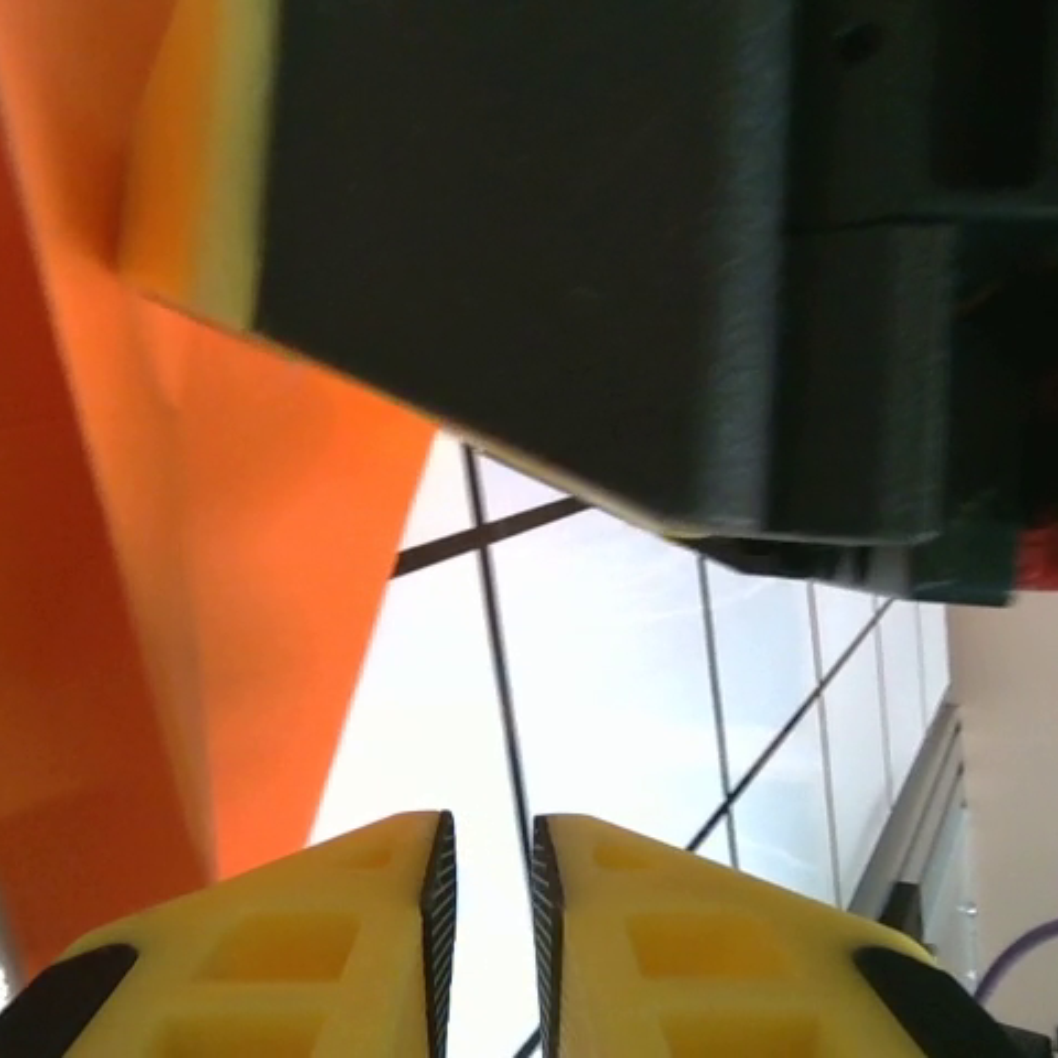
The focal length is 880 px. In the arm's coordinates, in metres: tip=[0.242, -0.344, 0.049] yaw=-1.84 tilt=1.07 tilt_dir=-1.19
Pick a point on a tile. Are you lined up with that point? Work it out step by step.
Tile: pixel (602, 600)
Spot straight below the gripper: (244, 804)
Offset right in the picture ≈ 0.099 m
Offset up in the picture ≈ 0.029 m
Picture right, in the arm's axes = (cos(yaw), sin(yaw)) = (cos(-1.84), sin(-1.84)) = (-0.266, -0.964)
Picture up, in the arm's axes = (-sin(yaw), cos(yaw)) = (0.964, -0.266)
Move = offset right * picture right + offset up * picture up = 0.099 * (-0.266, -0.964) + 0.029 * (0.964, -0.266) = (0.002, -0.103) m
Target = tip + move = (0.242, -0.344) + (0.002, -0.103) = (0.244, -0.447) m
Length of the move = sqrt(0.002^2 + (-0.103)^2) = 0.103 m
Lined up (within 0.02 m)? 0.103 >= 0.02, so no
